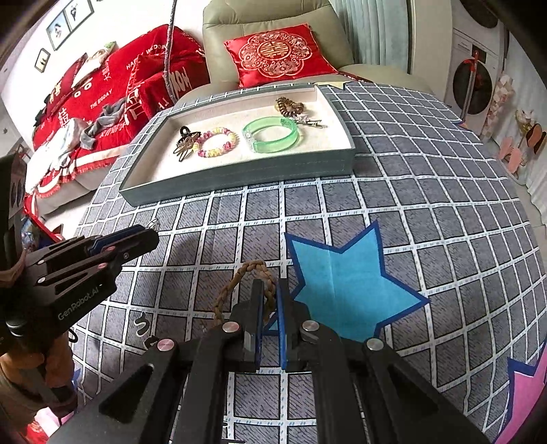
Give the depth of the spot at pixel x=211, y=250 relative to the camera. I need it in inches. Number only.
7.5
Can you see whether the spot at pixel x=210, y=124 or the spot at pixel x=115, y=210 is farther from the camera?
spot at pixel x=210, y=124
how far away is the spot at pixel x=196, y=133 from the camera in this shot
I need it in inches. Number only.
11.5
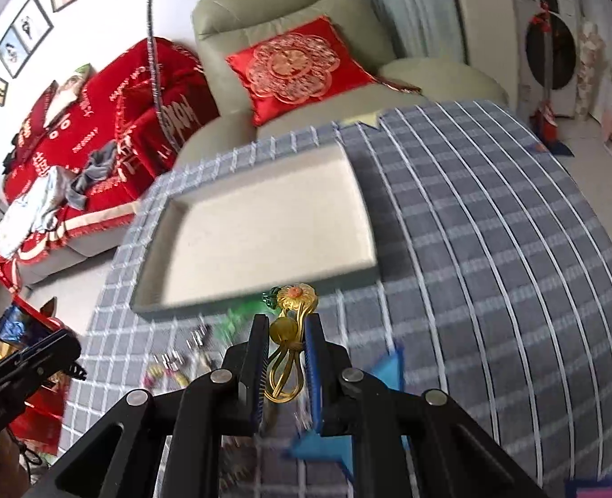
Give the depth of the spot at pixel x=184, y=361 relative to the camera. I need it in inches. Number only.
10.2
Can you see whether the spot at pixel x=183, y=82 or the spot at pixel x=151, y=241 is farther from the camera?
spot at pixel x=183, y=82
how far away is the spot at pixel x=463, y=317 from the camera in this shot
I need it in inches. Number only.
8.2
